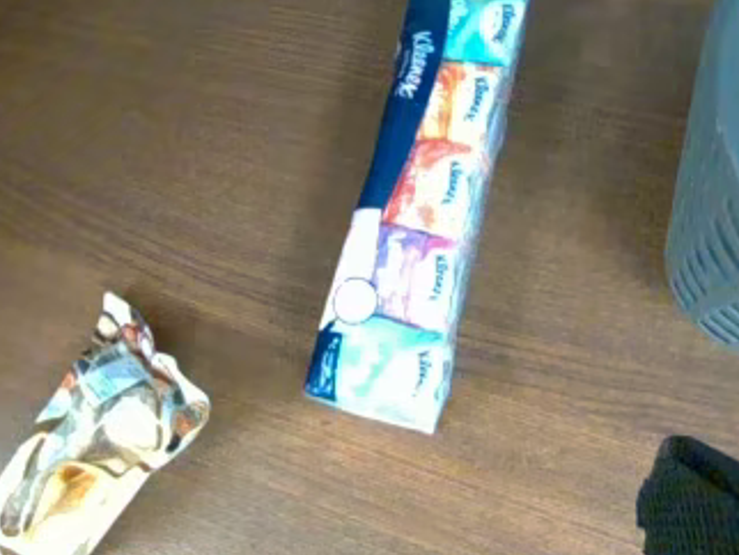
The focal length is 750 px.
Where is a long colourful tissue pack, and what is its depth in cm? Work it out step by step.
Pixel: (393, 306)
Edge pixels: (362, 185), (481, 214)
Apparent size = √((481 − 362)² + (214 − 185)²) = 122 px
Real size ≈ 7.0 cm
Distance from the camera = focal length × real size ÷ apparent size = 750 × 7.0 ÷ 122 = 43.0 cm
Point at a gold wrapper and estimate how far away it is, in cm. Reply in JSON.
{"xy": [122, 418], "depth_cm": 44.4}
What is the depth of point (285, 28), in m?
0.557
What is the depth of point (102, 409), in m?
0.450
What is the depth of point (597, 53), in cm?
49.3
